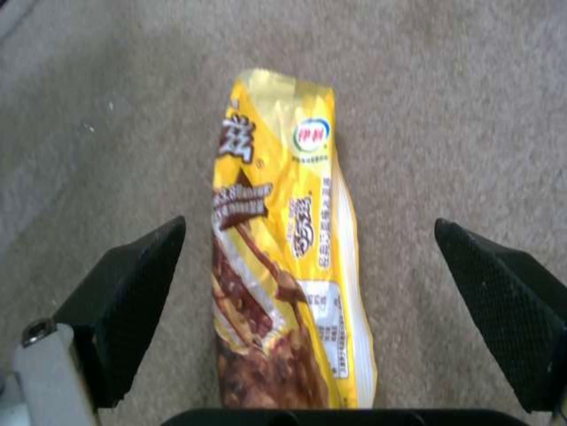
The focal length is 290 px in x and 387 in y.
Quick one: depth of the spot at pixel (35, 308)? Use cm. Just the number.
19.9
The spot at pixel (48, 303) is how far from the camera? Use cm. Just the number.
19.9
